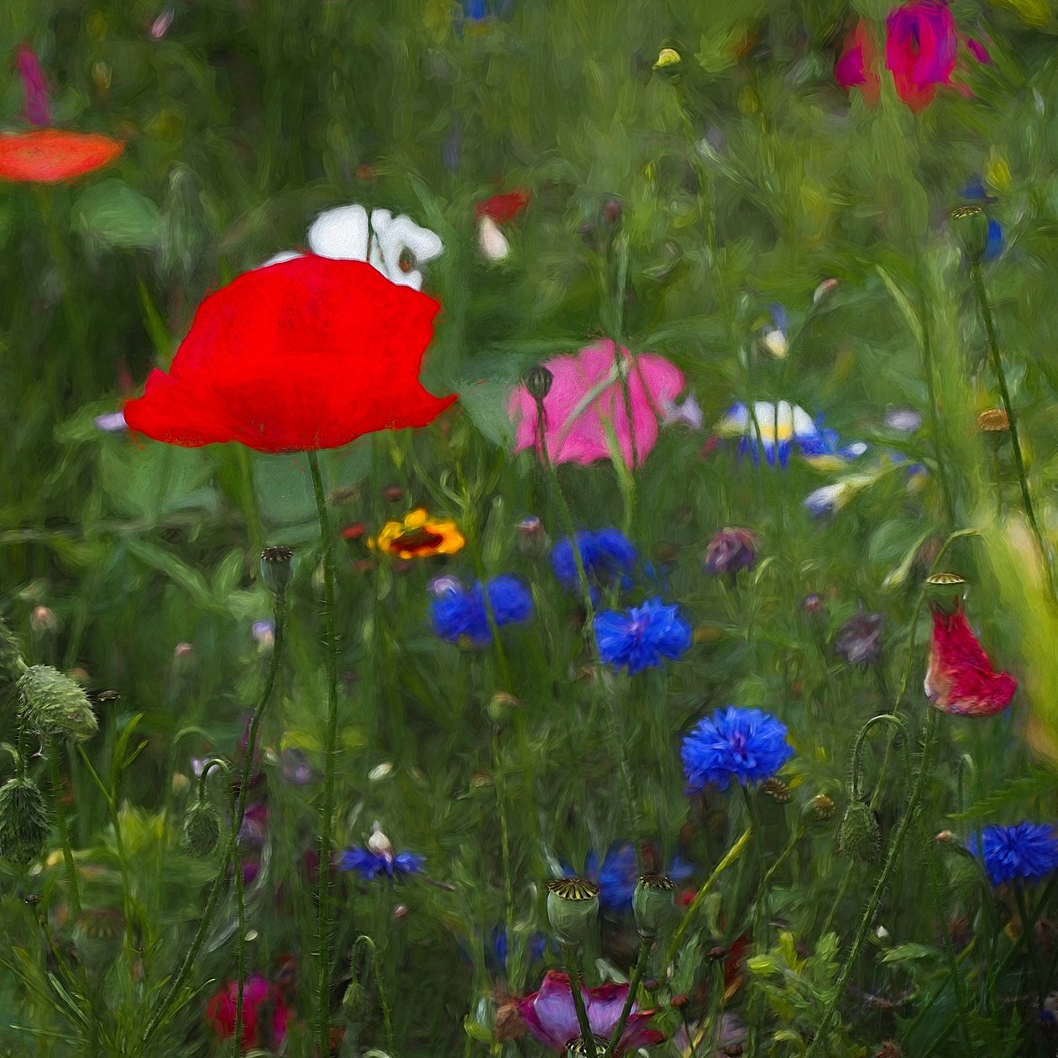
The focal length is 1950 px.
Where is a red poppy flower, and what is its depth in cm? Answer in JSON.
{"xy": [296, 360], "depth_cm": 50.2}
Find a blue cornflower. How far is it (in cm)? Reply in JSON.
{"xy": [735, 748], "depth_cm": 55.9}
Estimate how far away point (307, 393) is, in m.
0.495
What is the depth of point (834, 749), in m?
0.613
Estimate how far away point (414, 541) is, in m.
0.689
